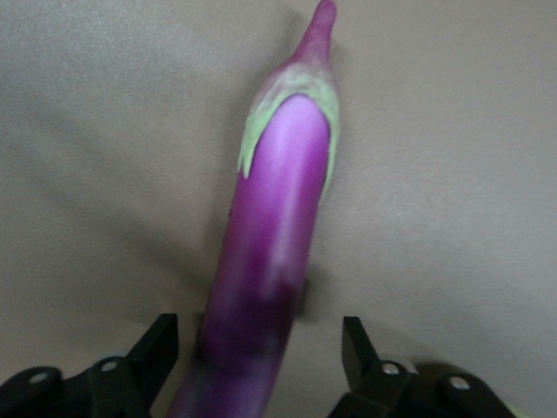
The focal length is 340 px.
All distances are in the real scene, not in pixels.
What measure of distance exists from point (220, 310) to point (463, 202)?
12.5 centimetres

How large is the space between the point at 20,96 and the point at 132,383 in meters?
0.126

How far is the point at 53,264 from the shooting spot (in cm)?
15.1

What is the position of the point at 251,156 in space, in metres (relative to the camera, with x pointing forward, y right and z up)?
(0.122, -0.011, 0.020)

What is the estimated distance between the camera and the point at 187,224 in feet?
0.502

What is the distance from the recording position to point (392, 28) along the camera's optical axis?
5.86 inches

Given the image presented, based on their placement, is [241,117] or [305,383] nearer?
[241,117]

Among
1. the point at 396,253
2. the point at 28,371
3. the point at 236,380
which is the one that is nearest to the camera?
the point at 28,371

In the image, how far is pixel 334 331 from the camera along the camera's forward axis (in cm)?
16.8

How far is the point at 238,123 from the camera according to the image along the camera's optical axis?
0.149m

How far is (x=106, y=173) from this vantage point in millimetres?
147

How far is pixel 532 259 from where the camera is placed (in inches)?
6.80

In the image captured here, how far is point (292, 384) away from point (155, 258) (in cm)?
9.3

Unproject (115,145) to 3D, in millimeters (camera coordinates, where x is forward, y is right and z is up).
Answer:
(145, -72, 29)

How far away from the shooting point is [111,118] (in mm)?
144

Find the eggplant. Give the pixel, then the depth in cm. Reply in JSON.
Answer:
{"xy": [278, 226], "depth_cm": 12.1}

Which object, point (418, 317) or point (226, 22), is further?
point (418, 317)

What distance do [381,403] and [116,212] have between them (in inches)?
5.04
